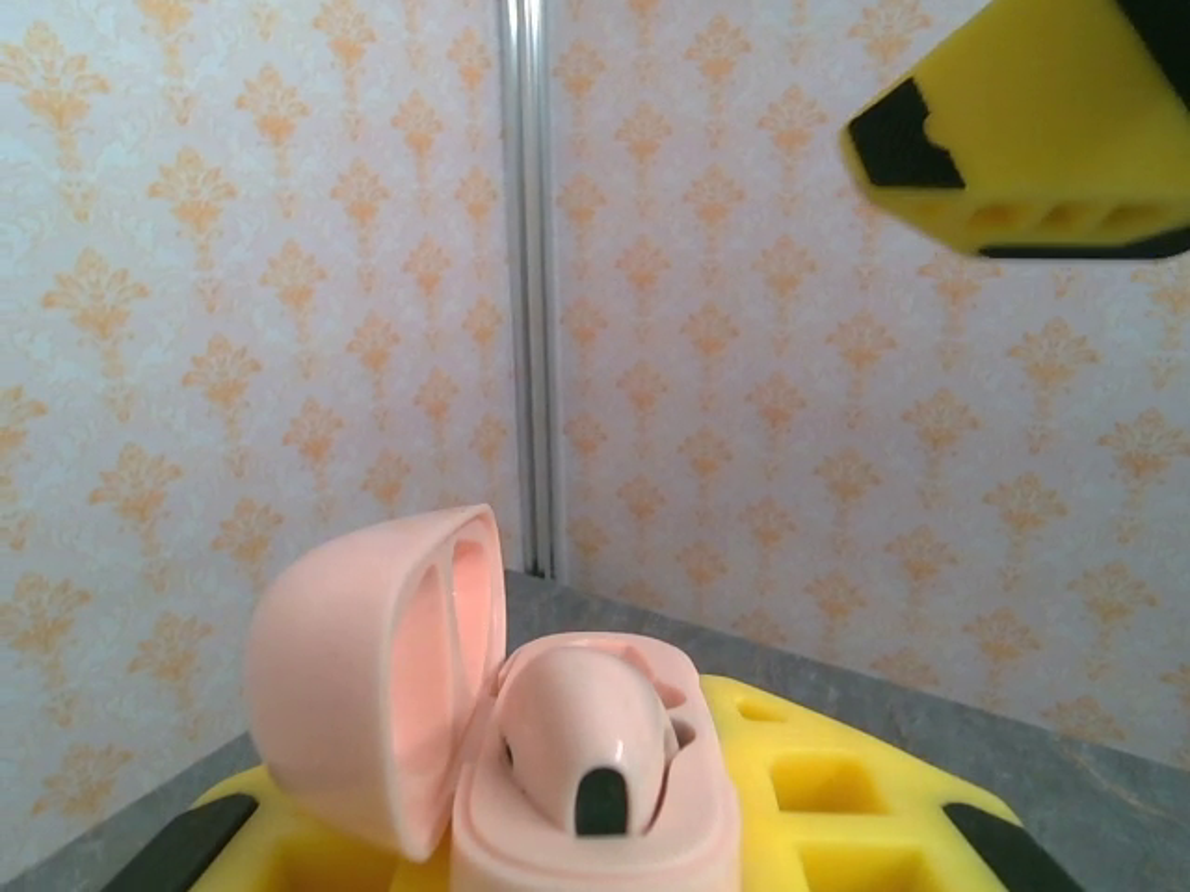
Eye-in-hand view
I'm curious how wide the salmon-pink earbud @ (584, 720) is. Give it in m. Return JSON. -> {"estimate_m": 0.017}
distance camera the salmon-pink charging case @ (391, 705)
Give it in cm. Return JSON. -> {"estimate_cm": 5.6}
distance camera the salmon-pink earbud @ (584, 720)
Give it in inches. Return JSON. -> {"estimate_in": 2.5}
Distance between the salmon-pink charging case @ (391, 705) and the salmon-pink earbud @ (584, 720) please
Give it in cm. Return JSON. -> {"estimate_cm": 1.7}
